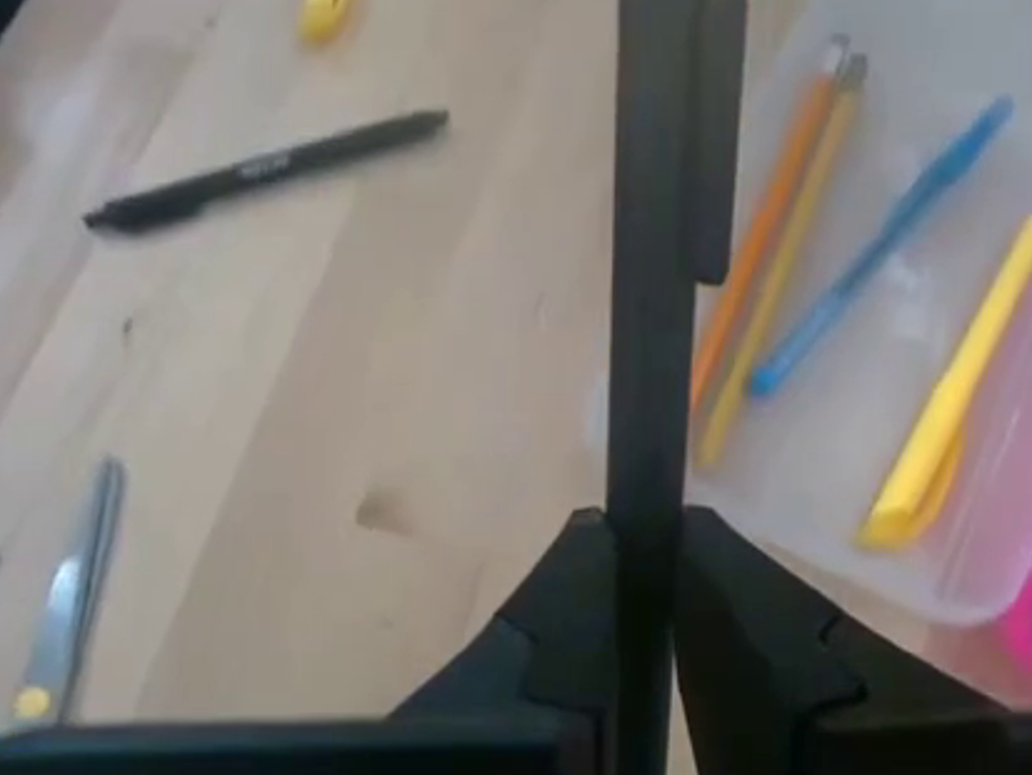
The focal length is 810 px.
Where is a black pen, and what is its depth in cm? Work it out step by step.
Position in the image: (163, 206)
Edges: (89, 227), (446, 120)
Apparent span = sqrt((446 - 89)^2 + (227 - 120)^2) = 373 px
True span: about 14.7 cm
Depth = focal length * true span / apparent span = 810 * 14.7 / 373 = 31.9 cm
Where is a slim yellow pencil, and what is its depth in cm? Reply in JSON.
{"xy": [840, 118], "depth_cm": 31.3}
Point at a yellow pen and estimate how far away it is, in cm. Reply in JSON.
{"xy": [913, 493], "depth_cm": 25.3}
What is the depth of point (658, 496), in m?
0.10
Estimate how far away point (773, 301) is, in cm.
29.1
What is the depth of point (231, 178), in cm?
31.9
